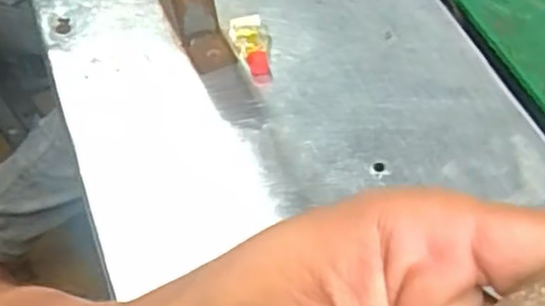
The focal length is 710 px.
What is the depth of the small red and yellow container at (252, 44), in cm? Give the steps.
Edges: (240, 16), (267, 81)
Real size ≈ 5.1 cm
Size in the image = √((267 - 240)² + (81 - 16)²) = 70 px
Depth = focal length × real size / size in the image = 710 × 5.1 / 70 = 51.7 cm
